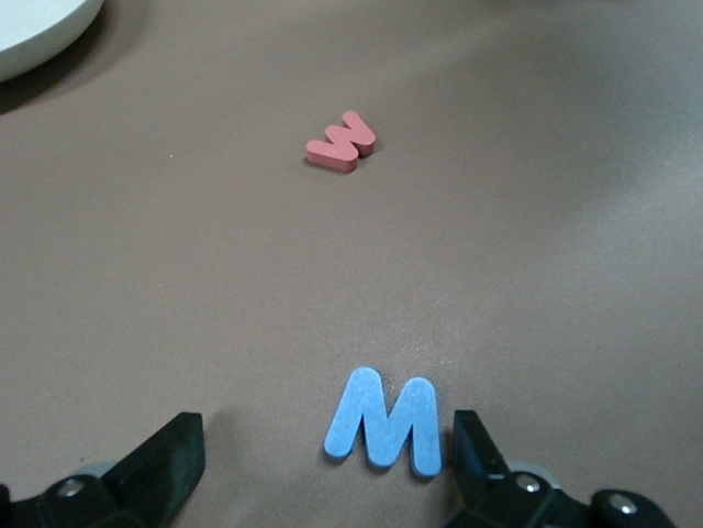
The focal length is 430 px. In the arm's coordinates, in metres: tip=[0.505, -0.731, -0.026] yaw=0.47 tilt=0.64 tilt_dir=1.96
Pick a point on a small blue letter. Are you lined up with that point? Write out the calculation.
Small blue letter: pixel (363, 404)
Spot straight below the gripper: (328, 429)
Gap right in the picture ≈ 0.012 m
Gap up in the picture ≈ 0.004 m
Picture right, in the arm's axes = (cos(yaw), sin(yaw)) = (cos(0.47), sin(0.47)) = (0.892, 0.453)
Picture up, in the arm's axes = (-sin(yaw), cos(yaw)) = (-0.453, 0.892)
Move = gap right · picture right + gap up · picture up = 0.012 · (0.892, 0.453) + 0.004 · (-0.453, 0.892) = (0.009, 0.009) m
New position = tip + move = (0.505, -0.731) + (0.009, 0.009) = (0.514, -0.722) m
Distance to move = √(0.009² + 0.009²) = 0.013 m
Lined up (within 0.02 m)? 0.013 < 0.02, so yes
